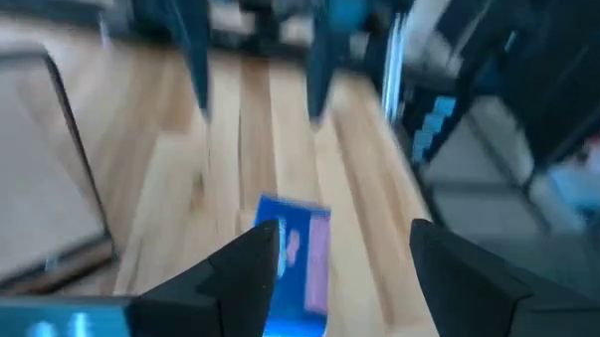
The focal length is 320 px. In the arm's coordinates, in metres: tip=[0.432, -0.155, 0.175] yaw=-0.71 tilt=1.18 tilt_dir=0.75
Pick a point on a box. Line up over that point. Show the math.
Box: pixel (295, 257)
Where the gripper would land: (310, 308)
Error right in the picture ≈ -0.009 m
Error up in the picture ≈ 0.025 m
Picture right, in the arm's axes = (cos(yaw), sin(yaw)) = (cos(-0.71), sin(-0.71)) = (0.758, -0.652)
Picture up, in the arm's axes = (-sin(yaw), cos(yaw)) = (0.652, 0.758)
Move = error right × picture right + error up × picture up = -0.009 × (0.758, -0.652) + 0.025 × (0.652, 0.758) = (0.009, 0.025) m
Target = tip + move = (0.432, -0.155) + (0.009, 0.025) = (0.441, -0.130) m
Distance to move = √(0.009² + 0.025²) = 0.027 m
Lined up before moving (within 0.02 m)? 0.027 ≥ 0.02, so no
